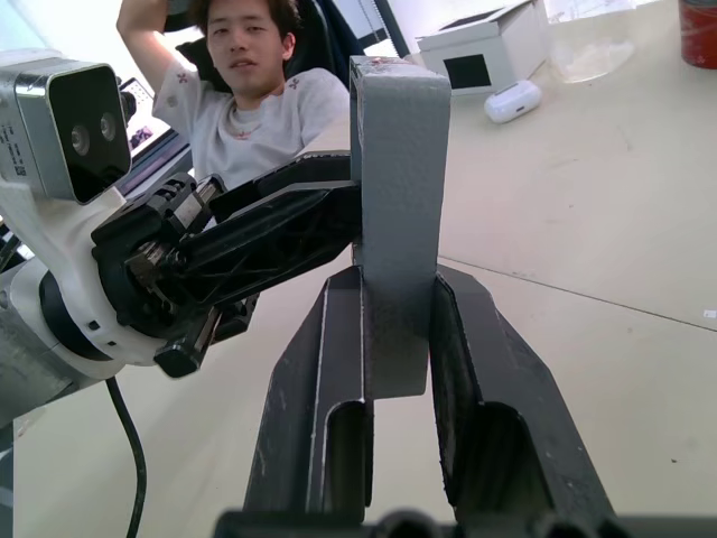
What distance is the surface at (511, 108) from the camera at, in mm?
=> It's about 450 millimetres away.
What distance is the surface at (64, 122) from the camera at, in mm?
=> It's about 134 millimetres away.
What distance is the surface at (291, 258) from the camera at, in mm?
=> It's about 132 millimetres away.
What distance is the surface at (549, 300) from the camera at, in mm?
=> It's about 266 millimetres away.
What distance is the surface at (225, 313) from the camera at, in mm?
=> It's about 172 millimetres away.
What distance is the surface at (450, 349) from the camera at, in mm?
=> It's about 73 millimetres away.
